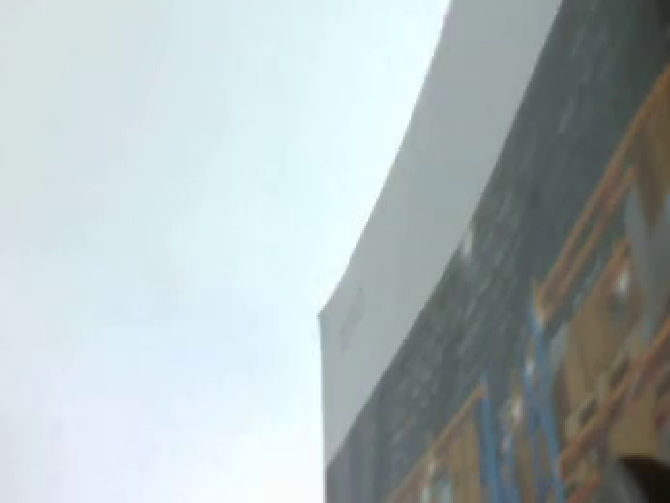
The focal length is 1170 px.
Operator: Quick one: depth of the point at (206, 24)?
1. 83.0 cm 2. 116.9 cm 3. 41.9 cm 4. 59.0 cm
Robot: 3
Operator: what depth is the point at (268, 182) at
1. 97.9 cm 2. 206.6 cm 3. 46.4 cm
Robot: 3
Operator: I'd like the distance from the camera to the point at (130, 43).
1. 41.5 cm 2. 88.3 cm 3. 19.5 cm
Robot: 1
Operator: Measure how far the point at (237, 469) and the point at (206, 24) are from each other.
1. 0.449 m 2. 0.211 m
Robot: 2
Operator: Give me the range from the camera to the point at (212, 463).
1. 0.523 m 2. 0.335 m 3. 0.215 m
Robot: 1
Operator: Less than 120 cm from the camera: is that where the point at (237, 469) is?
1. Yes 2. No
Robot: 1
